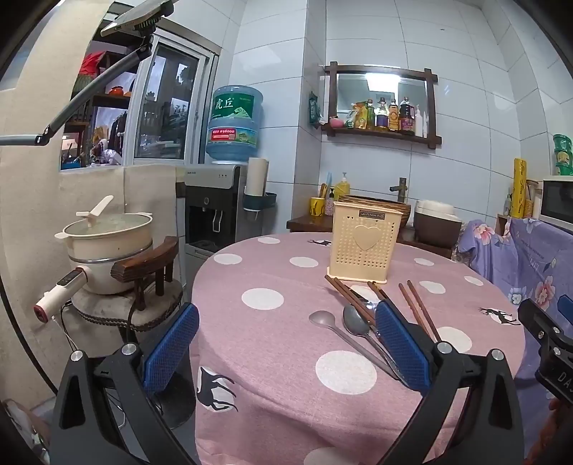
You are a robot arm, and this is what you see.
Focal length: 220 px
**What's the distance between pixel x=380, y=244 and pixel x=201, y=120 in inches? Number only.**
44.5

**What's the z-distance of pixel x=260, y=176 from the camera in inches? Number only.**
35.5

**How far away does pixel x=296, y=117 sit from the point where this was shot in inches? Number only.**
38.5

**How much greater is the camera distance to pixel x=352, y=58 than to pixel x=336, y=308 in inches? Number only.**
29.6

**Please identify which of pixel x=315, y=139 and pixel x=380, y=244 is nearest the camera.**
pixel x=380, y=244

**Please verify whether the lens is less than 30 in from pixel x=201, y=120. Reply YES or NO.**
NO

